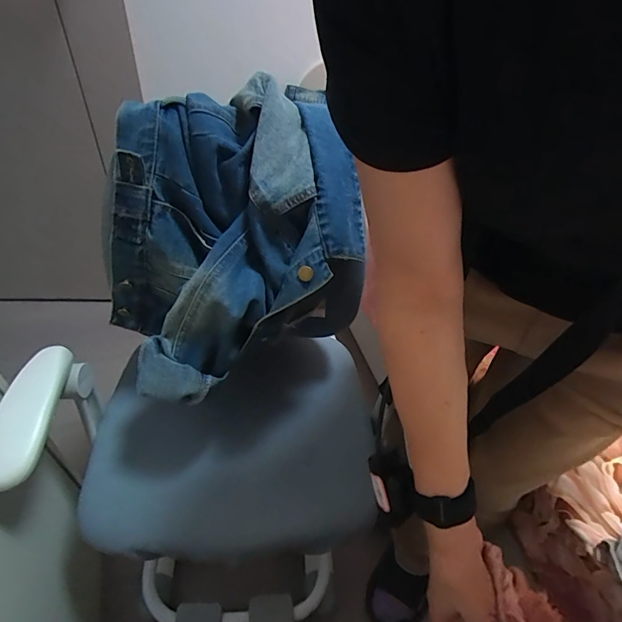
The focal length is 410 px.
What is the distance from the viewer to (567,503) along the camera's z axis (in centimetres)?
56.2

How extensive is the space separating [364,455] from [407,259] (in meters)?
0.408

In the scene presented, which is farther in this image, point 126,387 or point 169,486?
point 126,387

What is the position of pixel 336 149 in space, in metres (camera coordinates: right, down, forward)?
(0.029, -0.180, 0.461)

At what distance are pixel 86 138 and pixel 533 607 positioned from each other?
1088mm

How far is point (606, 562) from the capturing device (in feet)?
1.662

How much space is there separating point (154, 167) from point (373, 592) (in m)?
0.893

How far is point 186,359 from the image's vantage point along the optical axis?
503 mm

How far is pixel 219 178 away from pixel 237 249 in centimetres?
8.7

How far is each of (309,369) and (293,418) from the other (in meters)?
0.088

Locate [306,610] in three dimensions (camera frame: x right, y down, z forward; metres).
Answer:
(-0.008, 0.556, 0.766)

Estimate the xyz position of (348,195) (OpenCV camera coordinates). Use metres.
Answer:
(0.043, -0.132, 0.474)

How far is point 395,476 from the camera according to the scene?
391 millimetres

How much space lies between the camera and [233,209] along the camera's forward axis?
48.6 cm

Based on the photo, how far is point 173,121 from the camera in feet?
1.504

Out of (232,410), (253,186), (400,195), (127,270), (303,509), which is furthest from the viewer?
(232,410)

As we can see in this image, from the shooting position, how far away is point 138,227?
0.482 m

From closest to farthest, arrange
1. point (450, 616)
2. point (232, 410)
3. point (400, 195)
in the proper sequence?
point (400, 195)
point (450, 616)
point (232, 410)

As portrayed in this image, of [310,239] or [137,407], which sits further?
[137,407]

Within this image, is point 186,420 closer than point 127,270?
No

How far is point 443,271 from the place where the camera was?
0.319 metres

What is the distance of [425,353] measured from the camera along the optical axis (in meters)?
0.342

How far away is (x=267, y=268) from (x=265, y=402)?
260 mm
